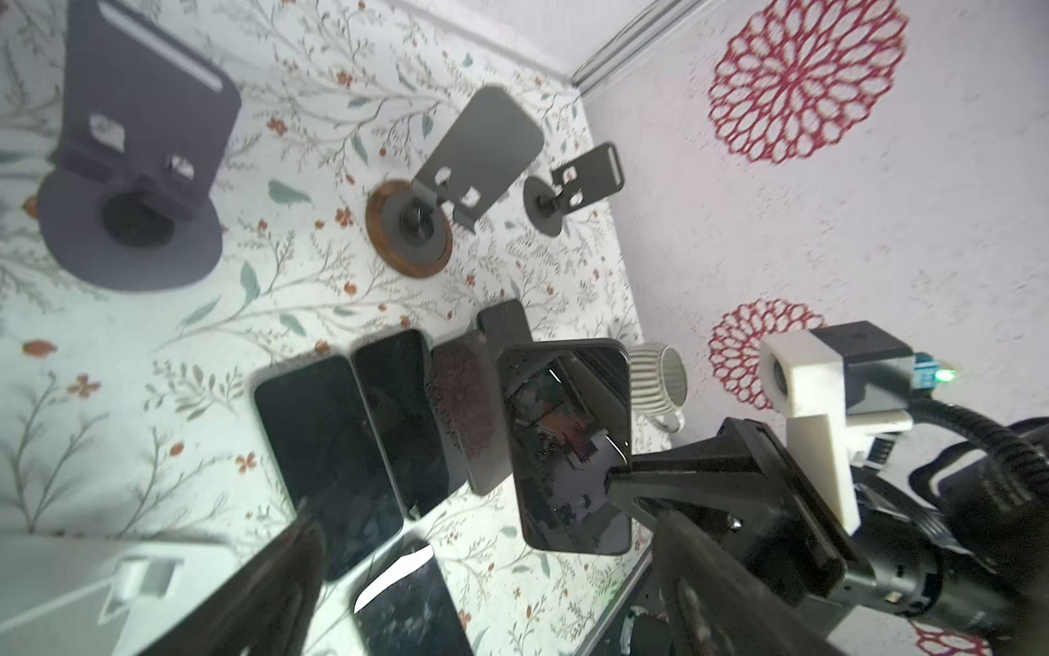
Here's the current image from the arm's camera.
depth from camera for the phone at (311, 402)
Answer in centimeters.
About 27.1 cm
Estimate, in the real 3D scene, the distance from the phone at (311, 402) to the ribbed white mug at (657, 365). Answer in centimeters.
About 43.6 cm
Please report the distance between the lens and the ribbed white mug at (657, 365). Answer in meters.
About 0.512 m
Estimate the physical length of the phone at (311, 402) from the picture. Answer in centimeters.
About 14.2 cm
